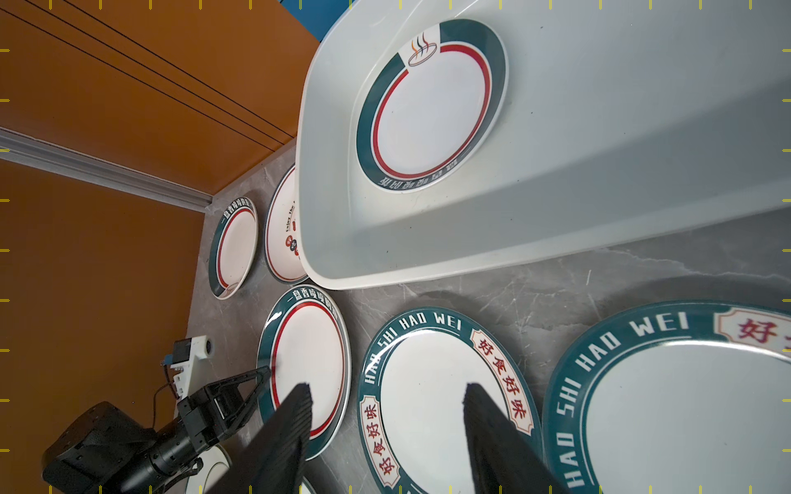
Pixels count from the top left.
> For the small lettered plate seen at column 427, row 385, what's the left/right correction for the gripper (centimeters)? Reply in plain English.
4.3 cm to the right to line up with the small lettered plate seen at column 427, row 385.
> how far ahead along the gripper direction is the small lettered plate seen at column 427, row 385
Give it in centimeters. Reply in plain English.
Around 12.1 cm forward.
